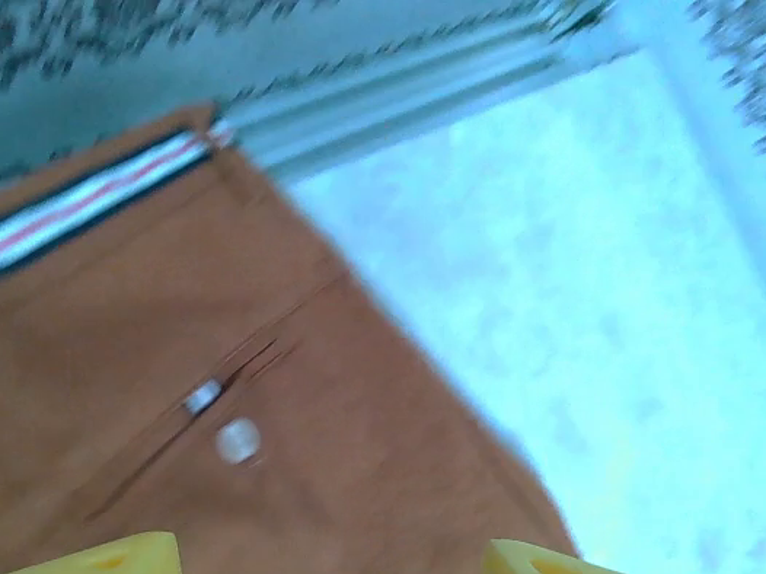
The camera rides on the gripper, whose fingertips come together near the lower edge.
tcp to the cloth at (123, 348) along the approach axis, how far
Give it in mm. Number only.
157

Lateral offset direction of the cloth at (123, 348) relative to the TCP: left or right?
left

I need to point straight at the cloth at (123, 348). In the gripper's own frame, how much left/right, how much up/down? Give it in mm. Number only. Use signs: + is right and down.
[-92, 36]

